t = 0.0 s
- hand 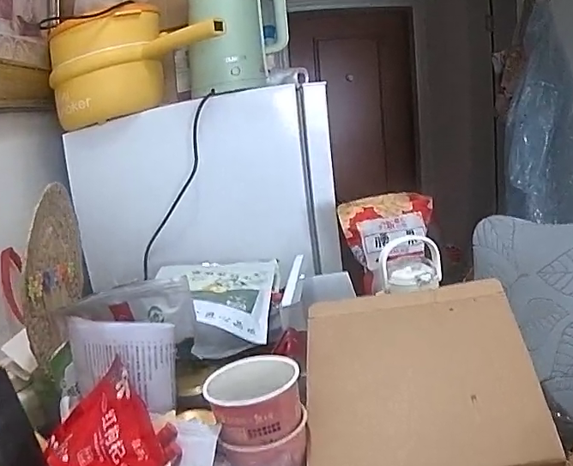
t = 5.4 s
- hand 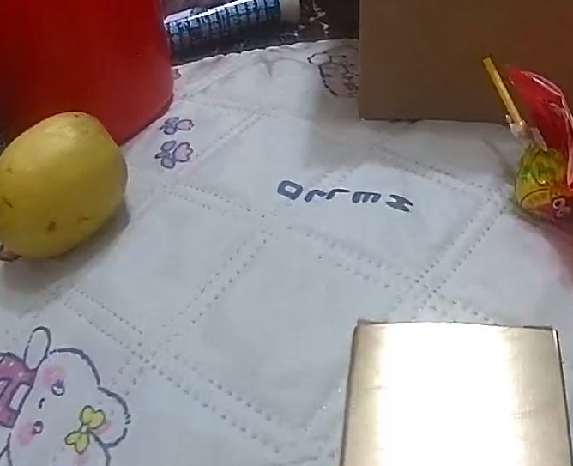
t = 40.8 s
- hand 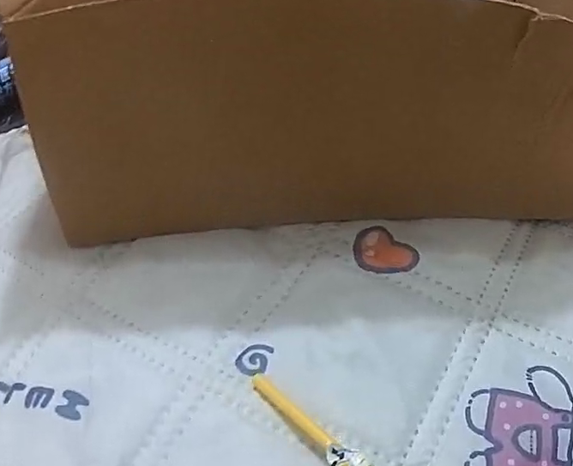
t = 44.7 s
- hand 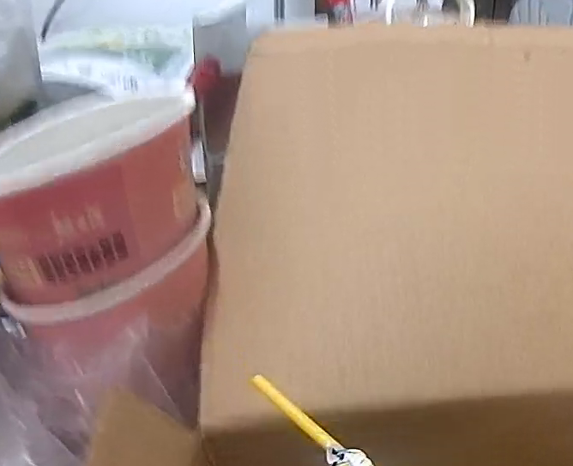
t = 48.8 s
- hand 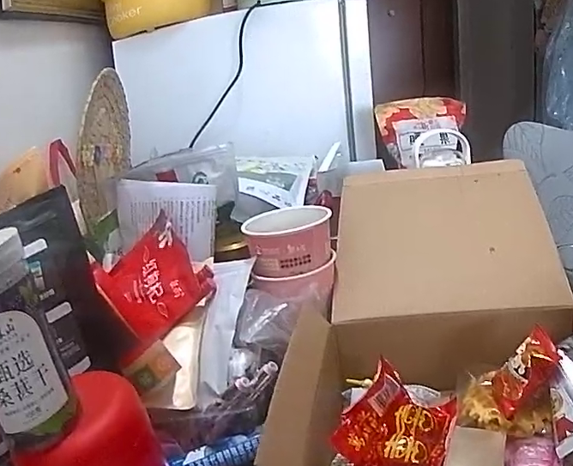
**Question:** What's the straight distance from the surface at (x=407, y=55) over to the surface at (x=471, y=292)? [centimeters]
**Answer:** approx. 362.6 cm

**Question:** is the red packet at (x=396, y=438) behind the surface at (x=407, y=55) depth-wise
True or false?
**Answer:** false

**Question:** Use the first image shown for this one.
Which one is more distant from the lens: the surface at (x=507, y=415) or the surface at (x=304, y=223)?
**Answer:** the surface at (x=304, y=223)

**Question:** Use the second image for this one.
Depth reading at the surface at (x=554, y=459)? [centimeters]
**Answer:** approx. 7.8 cm

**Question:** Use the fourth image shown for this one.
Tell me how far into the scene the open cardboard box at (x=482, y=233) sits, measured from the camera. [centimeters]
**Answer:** approx. 19.5 cm

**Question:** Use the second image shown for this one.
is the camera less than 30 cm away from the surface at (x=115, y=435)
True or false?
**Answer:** true

